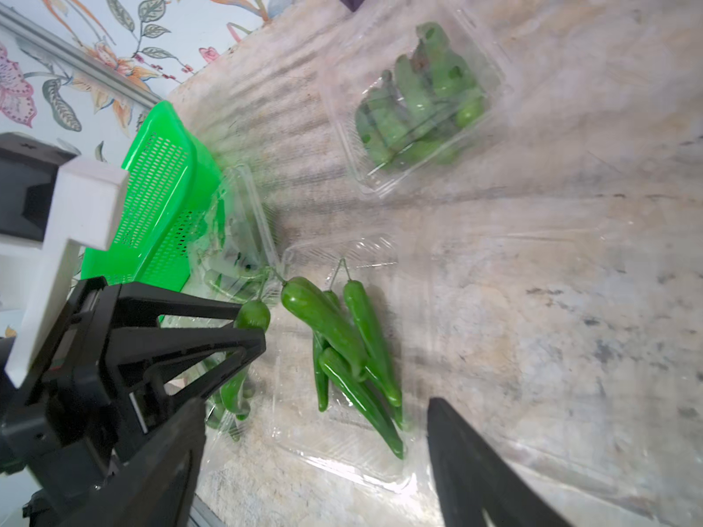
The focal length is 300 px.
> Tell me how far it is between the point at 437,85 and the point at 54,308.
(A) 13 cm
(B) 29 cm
(B)
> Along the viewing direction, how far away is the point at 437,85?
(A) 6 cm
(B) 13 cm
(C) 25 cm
(C)
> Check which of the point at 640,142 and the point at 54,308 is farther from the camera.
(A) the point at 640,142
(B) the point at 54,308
(A)
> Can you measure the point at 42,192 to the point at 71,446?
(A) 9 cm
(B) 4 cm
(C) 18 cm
(A)
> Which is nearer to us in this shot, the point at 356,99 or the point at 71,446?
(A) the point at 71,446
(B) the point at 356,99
(A)
